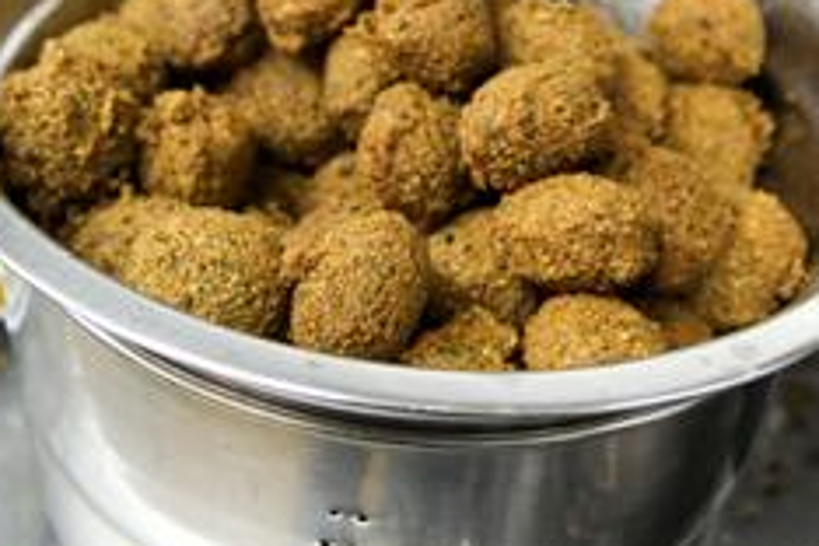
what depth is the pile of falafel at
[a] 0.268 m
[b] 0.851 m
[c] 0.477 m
[b] 0.851 m

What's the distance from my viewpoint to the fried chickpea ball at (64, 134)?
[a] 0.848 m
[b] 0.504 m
[a] 0.848 m

